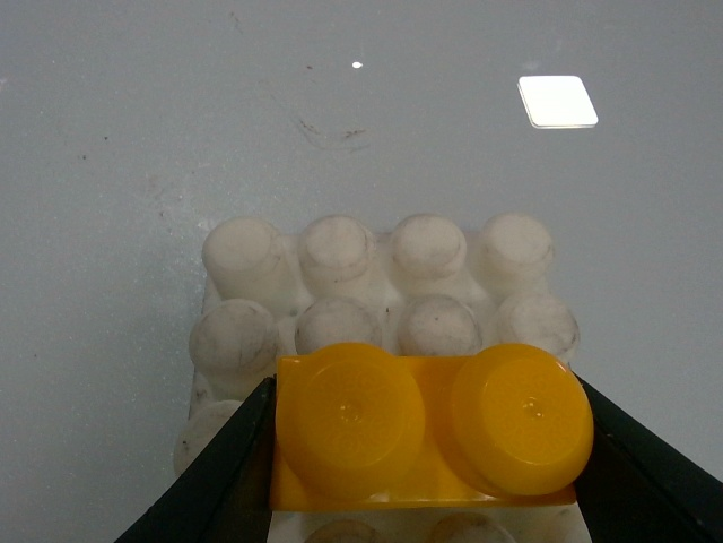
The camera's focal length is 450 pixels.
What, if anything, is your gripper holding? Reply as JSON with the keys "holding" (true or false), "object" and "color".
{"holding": true, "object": "toy building block with two round studs", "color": "yellow-orange"}

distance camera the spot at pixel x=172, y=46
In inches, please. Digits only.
9.4

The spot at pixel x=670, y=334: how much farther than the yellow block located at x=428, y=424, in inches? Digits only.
3.3

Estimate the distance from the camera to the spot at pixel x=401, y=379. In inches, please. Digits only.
3.1

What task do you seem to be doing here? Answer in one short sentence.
I seem to be stacking a toy brick onto a studded base, or lifting it off.

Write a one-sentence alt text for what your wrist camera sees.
A gripper's dark fingers hold a yellow two-stud toy brick above a white studded base on a grey surface.

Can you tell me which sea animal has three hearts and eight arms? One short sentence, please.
The octopus has three hearts and eight arms.

